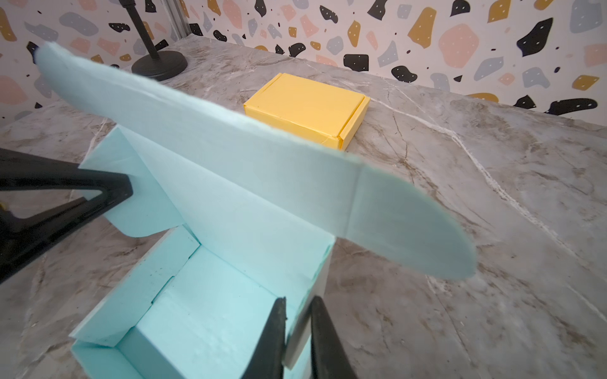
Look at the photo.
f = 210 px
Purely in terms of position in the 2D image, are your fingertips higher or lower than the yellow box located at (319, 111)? Lower
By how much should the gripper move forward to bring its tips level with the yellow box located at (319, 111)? 0.239 meters
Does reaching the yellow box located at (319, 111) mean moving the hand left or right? Right
